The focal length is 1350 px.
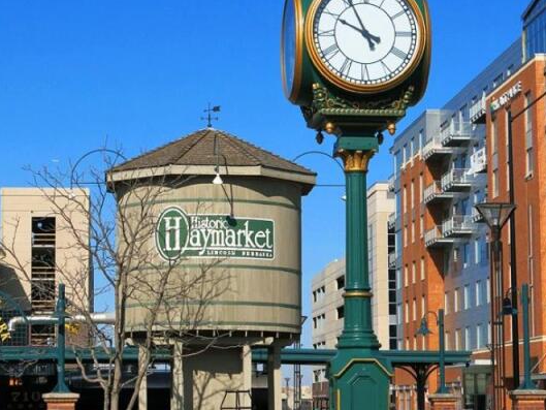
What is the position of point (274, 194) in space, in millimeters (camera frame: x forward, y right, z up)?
(35063, 27, 267)

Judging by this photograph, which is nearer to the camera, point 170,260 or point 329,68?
point 329,68

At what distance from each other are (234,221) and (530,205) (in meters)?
41.3

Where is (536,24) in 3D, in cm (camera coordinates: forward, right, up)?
(7355, 1430, 982)

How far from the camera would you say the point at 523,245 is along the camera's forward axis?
73871 millimetres

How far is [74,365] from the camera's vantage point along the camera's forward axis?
49695 mm

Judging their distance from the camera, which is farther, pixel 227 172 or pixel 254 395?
pixel 254 395

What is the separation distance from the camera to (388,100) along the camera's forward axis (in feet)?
59.5

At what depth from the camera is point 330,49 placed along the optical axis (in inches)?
708

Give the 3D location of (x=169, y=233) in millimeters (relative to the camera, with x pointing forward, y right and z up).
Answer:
(33638, -2562, -717)

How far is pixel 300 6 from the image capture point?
1786cm

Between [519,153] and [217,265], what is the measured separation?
43.5m

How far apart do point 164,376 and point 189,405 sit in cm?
2189

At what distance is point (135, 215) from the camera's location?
33.4m

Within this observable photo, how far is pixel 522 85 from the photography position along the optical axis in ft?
239

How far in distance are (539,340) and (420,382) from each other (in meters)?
18.6

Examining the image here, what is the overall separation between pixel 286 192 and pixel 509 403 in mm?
40819

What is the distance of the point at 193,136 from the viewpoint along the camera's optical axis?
36635 mm

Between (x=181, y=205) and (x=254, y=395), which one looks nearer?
(x=181, y=205)

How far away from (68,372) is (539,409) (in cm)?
2923

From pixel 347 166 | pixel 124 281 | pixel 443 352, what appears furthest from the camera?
pixel 443 352

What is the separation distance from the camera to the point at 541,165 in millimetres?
70868

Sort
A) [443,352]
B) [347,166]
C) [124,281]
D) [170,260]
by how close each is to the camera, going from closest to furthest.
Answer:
1. [347,166]
2. [124,281]
3. [170,260]
4. [443,352]
